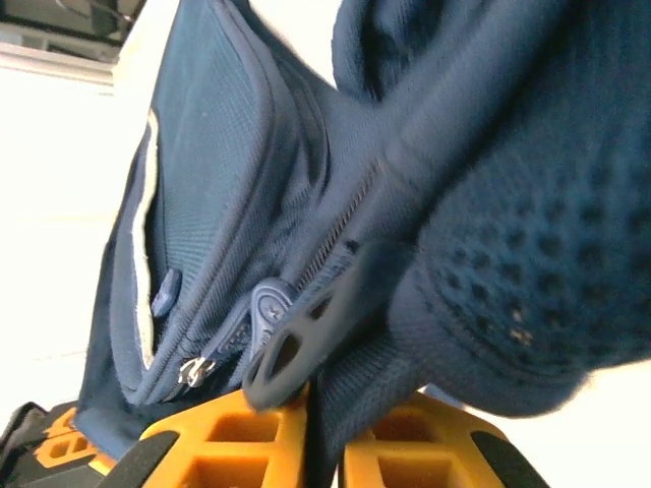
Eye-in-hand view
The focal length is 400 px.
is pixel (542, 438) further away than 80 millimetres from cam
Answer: Yes.
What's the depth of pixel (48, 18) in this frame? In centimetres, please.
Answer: Maybe 257.5 centimetres.
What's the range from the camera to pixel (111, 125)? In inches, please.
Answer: 27.0 inches, roughly.
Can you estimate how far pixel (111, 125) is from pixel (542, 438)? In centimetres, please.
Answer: Close to 74.9 centimetres.
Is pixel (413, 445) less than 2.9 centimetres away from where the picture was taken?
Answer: No.
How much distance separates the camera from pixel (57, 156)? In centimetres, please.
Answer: Estimated at 63.6 centimetres.
